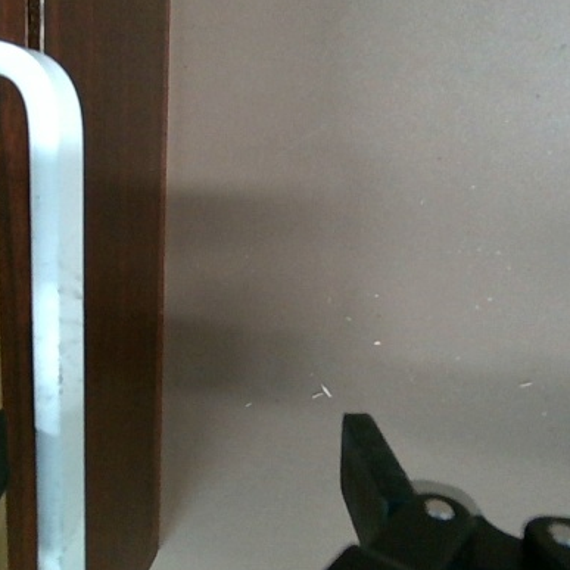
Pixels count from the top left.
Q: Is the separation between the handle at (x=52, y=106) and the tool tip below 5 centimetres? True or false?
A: False
